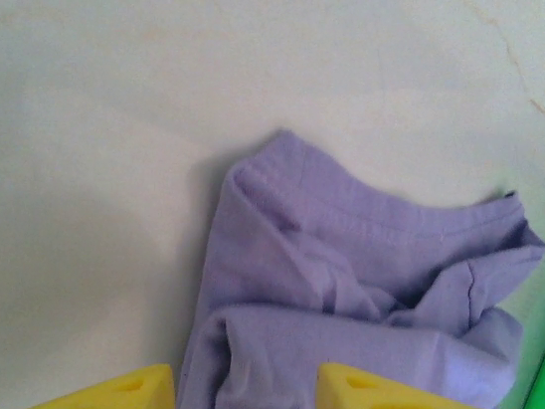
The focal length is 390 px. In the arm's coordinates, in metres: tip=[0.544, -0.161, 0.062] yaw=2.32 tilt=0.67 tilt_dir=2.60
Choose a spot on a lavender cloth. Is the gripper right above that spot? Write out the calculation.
Lavender cloth: at (327, 269)
Spot straight below the gripper: (172, 325)
Offset right in the picture ≈ 0.055 m
Offset up in the picture ≈ 0.009 m
Picture right, in the arm's axes = (cos(yaw), sin(yaw)) = (cos(2.32), sin(2.32)) = (-0.681, 0.732)
Picture up, in the arm's axes = (-sin(yaw), cos(yaw)) = (-0.732, -0.681)
Move = offset right * picture right + offset up * picture up = 0.055 * (-0.681, 0.732) + 0.009 * (-0.732, -0.681) = (-0.044, 0.034) m
Target = tip + move = (0.544, -0.161) + (-0.044, 0.034) = (0.500, -0.127) m
Distance to move = sqrt((-0.044)^2 + 0.034^2) = 0.056 m
Lined up (within 0.02 m)? 0.056 >= 0.02, so no
